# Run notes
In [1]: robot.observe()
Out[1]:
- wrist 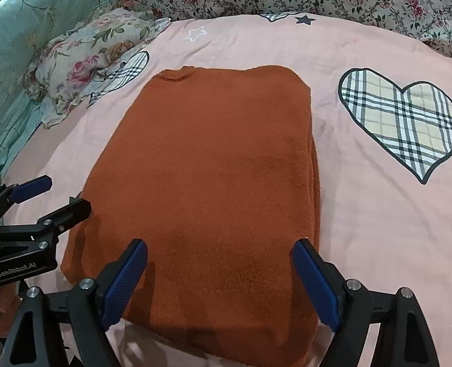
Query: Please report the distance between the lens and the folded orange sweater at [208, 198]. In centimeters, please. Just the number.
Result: 14.7
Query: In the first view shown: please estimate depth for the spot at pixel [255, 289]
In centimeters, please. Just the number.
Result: 11.2
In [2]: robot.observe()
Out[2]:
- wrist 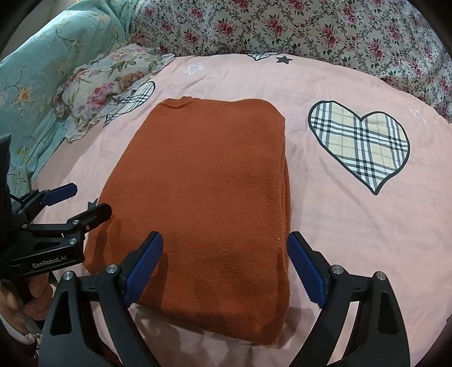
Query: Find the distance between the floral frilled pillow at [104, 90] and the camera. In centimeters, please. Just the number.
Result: 38.1
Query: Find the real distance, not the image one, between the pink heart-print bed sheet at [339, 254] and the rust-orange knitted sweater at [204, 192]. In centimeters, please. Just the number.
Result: 14.4
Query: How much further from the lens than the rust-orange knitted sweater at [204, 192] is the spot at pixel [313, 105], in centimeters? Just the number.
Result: 9.2
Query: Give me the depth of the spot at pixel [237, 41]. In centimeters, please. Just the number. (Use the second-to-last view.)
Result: 31.9
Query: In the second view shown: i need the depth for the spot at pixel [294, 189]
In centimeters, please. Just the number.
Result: 18.5
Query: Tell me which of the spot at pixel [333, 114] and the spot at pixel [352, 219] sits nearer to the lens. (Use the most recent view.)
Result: spot at pixel [352, 219]
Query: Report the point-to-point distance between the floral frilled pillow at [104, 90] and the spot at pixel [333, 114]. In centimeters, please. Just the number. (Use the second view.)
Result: 59.8
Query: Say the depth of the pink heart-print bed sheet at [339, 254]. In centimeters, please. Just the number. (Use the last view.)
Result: 13.3
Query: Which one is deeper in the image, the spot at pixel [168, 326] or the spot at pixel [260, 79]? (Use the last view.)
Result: spot at pixel [260, 79]
